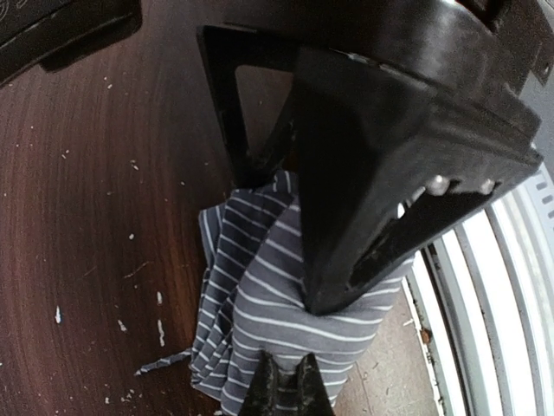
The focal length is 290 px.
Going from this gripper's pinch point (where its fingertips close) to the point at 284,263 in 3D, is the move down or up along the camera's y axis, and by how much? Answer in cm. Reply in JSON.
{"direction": "up", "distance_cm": 3.7}

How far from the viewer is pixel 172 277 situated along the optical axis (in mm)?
131

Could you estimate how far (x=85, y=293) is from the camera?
124 millimetres

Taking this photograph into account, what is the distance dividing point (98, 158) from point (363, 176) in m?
0.17

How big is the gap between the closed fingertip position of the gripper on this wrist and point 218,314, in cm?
3.7

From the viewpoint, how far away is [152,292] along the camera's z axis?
0.13 metres

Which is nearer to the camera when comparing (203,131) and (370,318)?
(370,318)

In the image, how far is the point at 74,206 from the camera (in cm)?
13.8

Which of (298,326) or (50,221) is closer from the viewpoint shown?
(298,326)

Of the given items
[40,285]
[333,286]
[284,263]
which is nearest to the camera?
[333,286]

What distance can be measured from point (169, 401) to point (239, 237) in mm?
87

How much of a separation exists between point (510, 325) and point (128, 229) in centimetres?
22.3

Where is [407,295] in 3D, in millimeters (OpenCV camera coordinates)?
(60, 39, 132)

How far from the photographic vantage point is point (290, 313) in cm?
8.8

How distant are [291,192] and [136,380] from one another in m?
0.12

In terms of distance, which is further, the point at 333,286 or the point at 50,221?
the point at 50,221

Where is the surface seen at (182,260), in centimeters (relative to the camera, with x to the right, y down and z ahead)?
(-5.0, 2.1, 13.4)

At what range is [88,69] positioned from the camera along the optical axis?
0.564 ft

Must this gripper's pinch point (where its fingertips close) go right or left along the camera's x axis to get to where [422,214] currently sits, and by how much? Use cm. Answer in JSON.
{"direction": "right", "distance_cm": 3.7}

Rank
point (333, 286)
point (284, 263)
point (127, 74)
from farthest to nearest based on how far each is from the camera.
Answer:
point (127, 74) → point (284, 263) → point (333, 286)

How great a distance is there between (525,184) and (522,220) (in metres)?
0.03

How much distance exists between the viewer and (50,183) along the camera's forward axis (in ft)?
0.47

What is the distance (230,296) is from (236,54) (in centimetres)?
9.7

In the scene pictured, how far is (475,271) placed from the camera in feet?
0.46

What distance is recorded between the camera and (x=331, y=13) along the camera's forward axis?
0.03 meters

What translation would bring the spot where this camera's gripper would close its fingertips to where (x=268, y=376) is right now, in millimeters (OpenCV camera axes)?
(-6, -5, -16)

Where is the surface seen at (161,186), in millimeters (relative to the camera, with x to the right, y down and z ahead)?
(-66, -16, 145)
